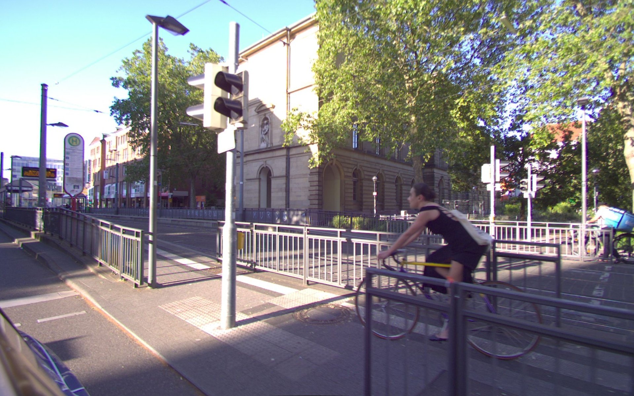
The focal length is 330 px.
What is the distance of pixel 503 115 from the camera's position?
1936cm

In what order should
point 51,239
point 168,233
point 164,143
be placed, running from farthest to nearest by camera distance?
point 164,143 > point 168,233 > point 51,239

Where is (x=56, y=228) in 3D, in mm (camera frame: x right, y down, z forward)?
(-8140, 985, 10490)

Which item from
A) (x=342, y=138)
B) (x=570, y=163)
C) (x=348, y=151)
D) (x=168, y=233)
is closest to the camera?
(x=168, y=233)

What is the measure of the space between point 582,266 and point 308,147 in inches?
801

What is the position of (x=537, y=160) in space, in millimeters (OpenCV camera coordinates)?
(17328, -2714, 25332)

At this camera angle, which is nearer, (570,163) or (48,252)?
(48,252)

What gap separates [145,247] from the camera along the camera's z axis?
9.01m

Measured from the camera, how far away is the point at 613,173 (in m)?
25.2

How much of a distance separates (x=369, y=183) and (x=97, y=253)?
2602cm

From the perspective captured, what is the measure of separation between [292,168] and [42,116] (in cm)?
1648

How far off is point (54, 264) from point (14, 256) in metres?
2.84

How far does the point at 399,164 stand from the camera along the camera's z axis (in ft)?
118

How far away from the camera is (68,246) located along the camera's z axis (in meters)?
8.87

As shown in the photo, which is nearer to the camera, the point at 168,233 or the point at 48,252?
the point at 48,252

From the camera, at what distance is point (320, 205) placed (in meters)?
25.5

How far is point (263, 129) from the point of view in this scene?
96.7 feet

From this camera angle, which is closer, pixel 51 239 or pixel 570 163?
pixel 51 239

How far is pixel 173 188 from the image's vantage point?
52.3 m

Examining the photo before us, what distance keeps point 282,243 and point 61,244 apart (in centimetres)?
658

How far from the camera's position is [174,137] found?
136ft

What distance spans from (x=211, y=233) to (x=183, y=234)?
158 centimetres

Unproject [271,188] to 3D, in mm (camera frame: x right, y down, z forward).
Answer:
(-3561, -721, 28681)
